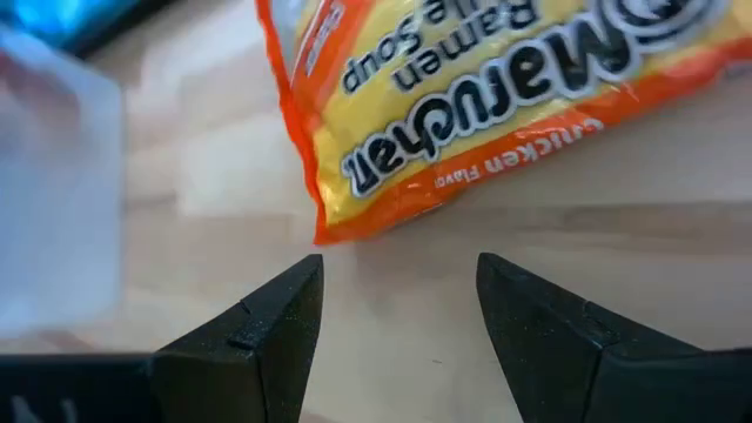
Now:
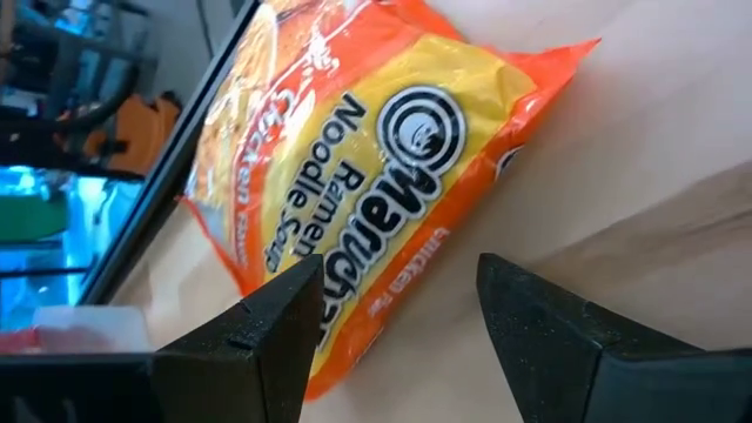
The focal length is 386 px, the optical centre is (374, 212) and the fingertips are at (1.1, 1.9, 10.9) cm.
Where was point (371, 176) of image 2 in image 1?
[547, 21]
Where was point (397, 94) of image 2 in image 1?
out of view
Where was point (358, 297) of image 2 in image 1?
[434, 161]
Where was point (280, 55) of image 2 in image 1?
out of view
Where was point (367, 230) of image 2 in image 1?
[500, 86]
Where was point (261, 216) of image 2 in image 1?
[368, 17]
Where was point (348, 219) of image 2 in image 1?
[484, 63]
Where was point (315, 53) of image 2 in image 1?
out of view
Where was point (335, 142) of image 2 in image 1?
out of view
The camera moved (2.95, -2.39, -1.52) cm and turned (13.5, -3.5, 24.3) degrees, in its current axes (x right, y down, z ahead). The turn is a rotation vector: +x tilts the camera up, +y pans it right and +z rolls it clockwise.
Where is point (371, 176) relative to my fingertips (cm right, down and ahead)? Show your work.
In image 1: (547, 21)
Lens distortion: small
Without the rotation = (547, 21) rotated by (-13.5, 3.5, -24.3) degrees = (487, 66)
Parallax in x = 487 - 371 = 116 px
Pixels from centre = 487 - 374 = 113 px
Depth = (focal length * move right - pixels from centre * move ahead) / parallax = (386 * 2.95 - 113 * (-1.52)) / 116 = (1138.7 - (-171.76)) / 116 = 1310.46 / 116 = 11.3 cm
Right of the camera = (x - centre x) * depth / focal length = (371 - 374) * 11.3 / 386 = -0.1 cm
Down from the camera = (y - centre y) * depth / focal length = (176 - 212) * 11.3 / 386 = -1.1 cm
Offset = (right, down, depth) - fingertips = (-0.1, -1.1, 11.3) - (1.1, 1.9, 10.9) = (-1.2, -3.0, 0.4) cm
Between the fingers? no
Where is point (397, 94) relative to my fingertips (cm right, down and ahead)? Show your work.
In image 1: out of view, so can't triangulate
Depth: about 10.3 cm
Right of the camera = (x - centre x) * depth / focal length = (397 - 374) * 10.3 / 386 = 0.6 cm
Down from the camera = (y - centre y) * depth / focal length = (94 - 212) * 10.3 / 386 = -3.1 cm
Offset = (right, down, depth) - fingertips = (0.6, -3.1, 10.3) - (1.1, 1.9, 10.9) = (-0.5, -5.0, -0.6) cm
Between the fingers? no
